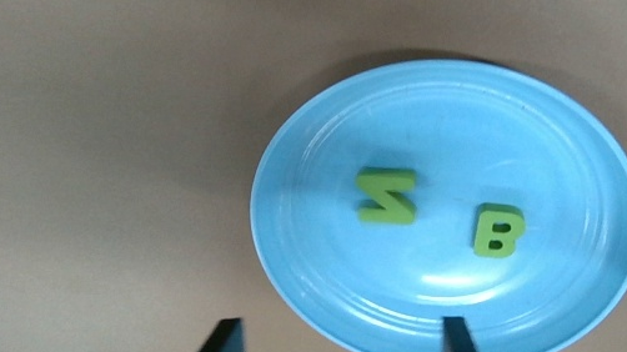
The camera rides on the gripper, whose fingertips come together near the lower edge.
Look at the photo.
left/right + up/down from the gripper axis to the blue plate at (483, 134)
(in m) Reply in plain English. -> The sideways and vertical offset from the gripper's axis to the blue plate at (483, 134) is 0.066 m right and 0.064 m up.
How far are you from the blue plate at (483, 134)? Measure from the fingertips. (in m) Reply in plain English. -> Right now, the blue plate at (483, 134) is 0.122 m from the gripper tips.
